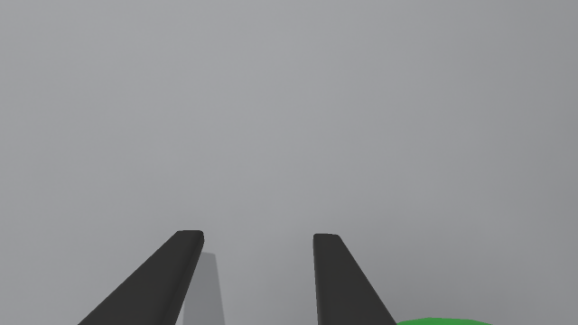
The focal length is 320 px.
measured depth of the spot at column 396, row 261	112 mm
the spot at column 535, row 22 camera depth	125 mm
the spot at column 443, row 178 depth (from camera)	116 mm
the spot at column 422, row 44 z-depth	118 mm
